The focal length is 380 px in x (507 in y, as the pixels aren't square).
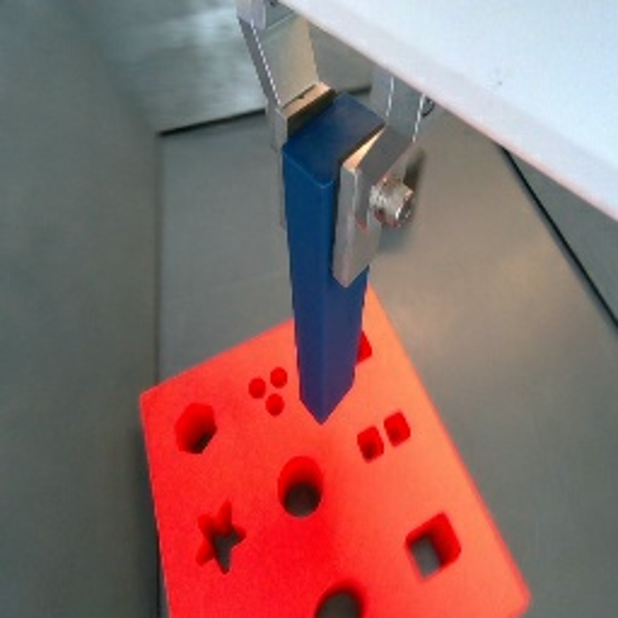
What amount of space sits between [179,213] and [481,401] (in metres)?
0.403

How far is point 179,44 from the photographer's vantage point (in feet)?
1.861

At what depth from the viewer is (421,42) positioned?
7.5 cm

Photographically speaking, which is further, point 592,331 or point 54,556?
point 592,331

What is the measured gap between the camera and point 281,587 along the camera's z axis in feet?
0.860

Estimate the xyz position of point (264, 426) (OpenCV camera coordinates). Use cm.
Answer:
(-3.1, 7.2, 31.6)

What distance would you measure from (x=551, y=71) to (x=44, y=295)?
38.2 cm

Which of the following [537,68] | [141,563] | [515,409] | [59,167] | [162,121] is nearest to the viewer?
[537,68]

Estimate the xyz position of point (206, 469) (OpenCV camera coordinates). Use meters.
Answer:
(-0.076, 0.095, 0.301)

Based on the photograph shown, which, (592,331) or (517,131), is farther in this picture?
(592,331)

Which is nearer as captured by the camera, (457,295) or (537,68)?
(537,68)

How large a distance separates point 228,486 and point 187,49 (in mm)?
501

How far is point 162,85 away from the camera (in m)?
0.571

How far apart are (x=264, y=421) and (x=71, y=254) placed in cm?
23.2

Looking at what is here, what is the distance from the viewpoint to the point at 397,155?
4.19 inches

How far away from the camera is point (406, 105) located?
97 mm

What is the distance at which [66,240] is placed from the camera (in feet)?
1.226

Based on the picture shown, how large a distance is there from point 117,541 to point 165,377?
13.1 centimetres

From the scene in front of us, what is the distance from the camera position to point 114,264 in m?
0.408

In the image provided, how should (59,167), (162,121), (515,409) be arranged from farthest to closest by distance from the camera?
(162,121)
(59,167)
(515,409)

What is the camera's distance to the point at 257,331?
0.418 metres

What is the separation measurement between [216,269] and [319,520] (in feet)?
0.871

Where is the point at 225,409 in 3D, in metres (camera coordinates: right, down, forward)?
(-0.065, 0.063, 0.324)
